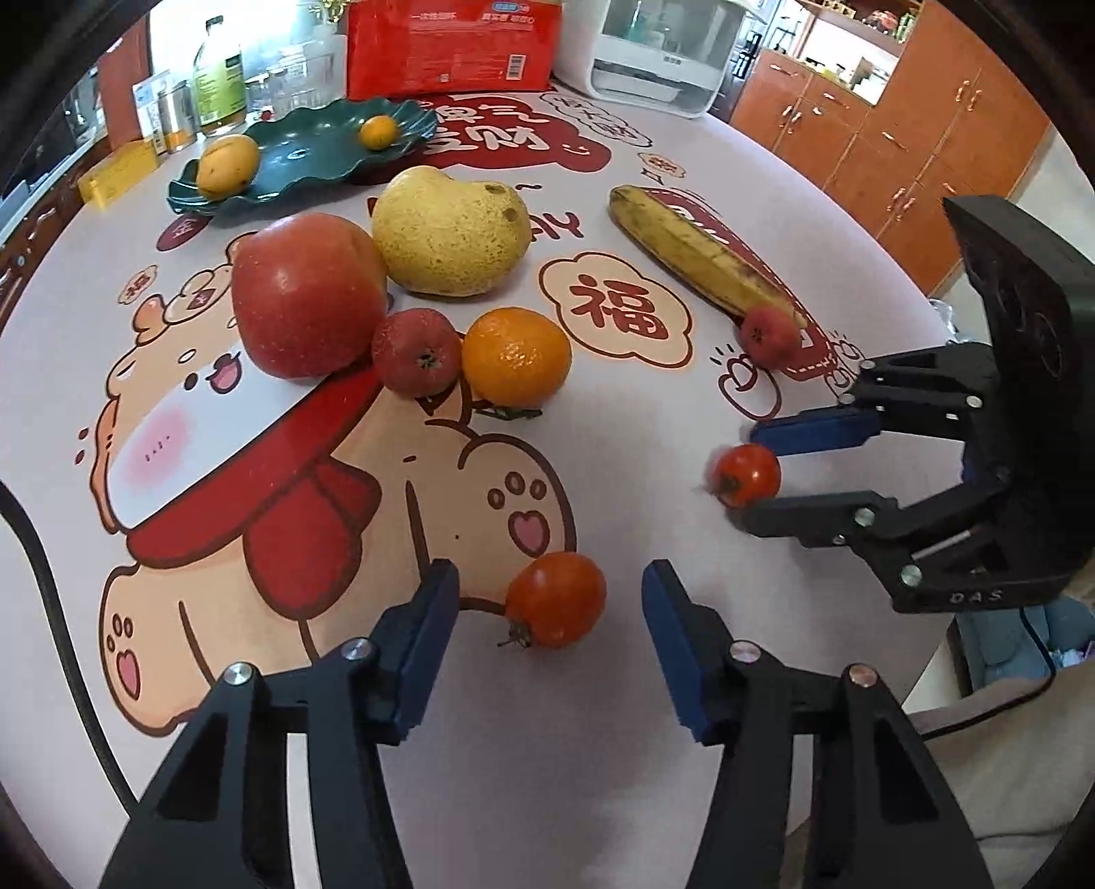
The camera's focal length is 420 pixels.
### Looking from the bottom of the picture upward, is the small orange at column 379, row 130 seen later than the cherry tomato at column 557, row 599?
yes

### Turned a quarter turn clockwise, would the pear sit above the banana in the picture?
yes

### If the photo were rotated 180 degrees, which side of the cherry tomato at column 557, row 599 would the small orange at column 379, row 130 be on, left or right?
right

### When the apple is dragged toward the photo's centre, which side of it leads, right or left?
right

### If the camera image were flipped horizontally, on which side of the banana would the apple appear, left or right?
right

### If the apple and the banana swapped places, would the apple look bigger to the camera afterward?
no

